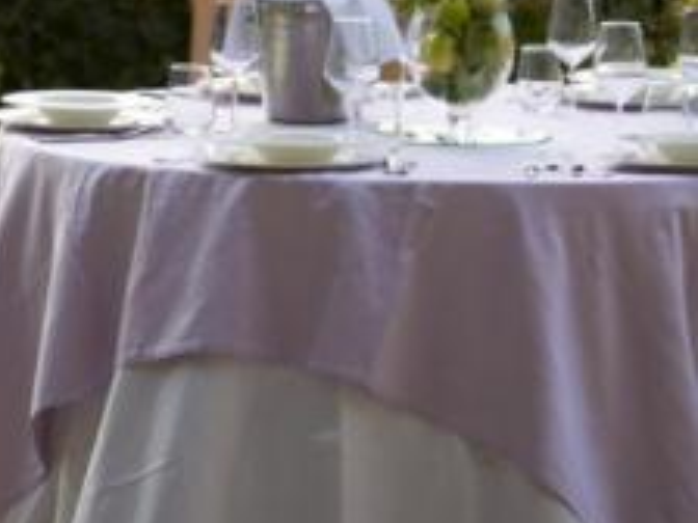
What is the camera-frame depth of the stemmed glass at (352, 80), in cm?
467.2
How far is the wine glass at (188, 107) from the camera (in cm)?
505.1
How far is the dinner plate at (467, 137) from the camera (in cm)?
485.4
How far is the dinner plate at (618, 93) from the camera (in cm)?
521.1
